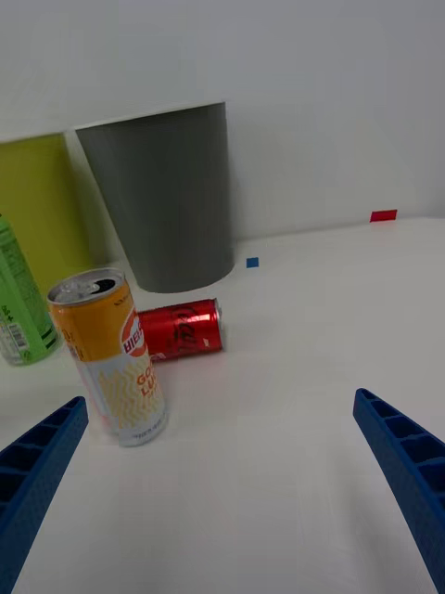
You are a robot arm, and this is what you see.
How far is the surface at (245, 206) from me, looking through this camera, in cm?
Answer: It's 62.8cm away.
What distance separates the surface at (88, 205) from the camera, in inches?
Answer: The surface at (88, 205) sits about 24.2in away.
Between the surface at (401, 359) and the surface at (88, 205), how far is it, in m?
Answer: Estimated: 0.528m.
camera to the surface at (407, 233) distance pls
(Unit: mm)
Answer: Roughly 577mm.
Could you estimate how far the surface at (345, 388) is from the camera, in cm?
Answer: Estimated at 30.6cm.
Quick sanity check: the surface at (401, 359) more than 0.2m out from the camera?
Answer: Yep
